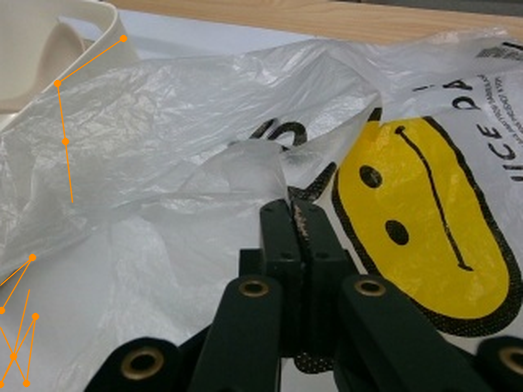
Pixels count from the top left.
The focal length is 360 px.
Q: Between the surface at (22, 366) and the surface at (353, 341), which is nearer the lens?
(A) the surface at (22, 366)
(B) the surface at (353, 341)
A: (B) the surface at (353, 341)
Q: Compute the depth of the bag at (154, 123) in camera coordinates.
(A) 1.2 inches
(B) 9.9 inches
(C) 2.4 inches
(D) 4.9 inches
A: (B) 9.9 inches
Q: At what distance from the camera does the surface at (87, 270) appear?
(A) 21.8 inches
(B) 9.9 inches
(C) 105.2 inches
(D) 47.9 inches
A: (B) 9.9 inches
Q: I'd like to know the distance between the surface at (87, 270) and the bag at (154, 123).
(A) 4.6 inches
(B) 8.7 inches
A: (A) 4.6 inches
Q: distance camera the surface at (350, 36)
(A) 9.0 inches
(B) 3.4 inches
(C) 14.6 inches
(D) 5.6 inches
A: (C) 14.6 inches
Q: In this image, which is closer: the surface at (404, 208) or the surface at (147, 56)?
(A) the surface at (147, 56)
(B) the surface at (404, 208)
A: (B) the surface at (404, 208)
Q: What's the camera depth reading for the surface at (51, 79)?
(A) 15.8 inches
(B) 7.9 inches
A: (A) 15.8 inches
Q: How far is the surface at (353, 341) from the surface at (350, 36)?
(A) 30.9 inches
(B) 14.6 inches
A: (B) 14.6 inches
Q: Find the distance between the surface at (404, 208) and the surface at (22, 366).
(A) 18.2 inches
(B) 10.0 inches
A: (B) 10.0 inches
